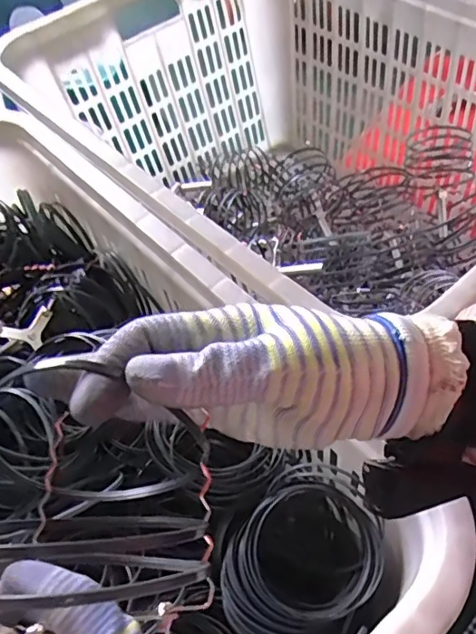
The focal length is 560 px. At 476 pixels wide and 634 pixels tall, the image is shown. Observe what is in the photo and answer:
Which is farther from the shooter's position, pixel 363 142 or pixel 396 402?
pixel 363 142

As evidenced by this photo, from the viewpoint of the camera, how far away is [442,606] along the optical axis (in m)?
0.331

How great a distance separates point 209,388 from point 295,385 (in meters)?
0.035

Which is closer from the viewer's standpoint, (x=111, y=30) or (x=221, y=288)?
(x=221, y=288)

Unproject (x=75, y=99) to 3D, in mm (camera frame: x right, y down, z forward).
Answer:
(-259, -353, 1010)

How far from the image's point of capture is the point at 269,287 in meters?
0.545

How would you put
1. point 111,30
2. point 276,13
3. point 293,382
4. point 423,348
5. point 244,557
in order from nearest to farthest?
point 293,382, point 423,348, point 244,557, point 111,30, point 276,13

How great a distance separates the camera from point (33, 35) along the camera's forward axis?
2.980 ft

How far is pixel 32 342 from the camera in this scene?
0.630m

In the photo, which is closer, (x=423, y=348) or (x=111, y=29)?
(x=423, y=348)

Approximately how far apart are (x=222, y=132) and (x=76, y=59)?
321 mm

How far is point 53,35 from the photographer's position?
3.076 feet

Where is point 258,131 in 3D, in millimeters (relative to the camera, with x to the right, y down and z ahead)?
(53, -397, 1269)

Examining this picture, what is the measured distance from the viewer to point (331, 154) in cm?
121.9

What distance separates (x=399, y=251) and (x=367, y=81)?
0.351 meters

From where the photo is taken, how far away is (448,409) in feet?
0.860

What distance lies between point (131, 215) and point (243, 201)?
44.9 cm

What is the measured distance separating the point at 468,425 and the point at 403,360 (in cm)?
5.6

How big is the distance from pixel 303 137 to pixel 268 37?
19.9 centimetres

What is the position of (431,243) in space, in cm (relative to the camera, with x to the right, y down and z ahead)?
(31.9, -12.0, 90.1)

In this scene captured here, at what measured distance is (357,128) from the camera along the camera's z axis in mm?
1132

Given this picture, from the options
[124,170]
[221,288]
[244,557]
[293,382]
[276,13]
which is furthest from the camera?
[276,13]

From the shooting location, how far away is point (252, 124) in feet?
4.094
